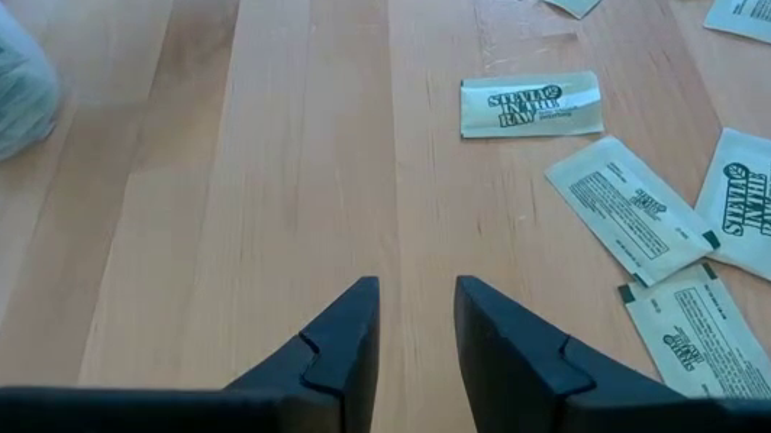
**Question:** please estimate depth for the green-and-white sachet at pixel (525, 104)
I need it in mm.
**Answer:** 219mm

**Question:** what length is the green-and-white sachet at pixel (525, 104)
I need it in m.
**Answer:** 0.06m

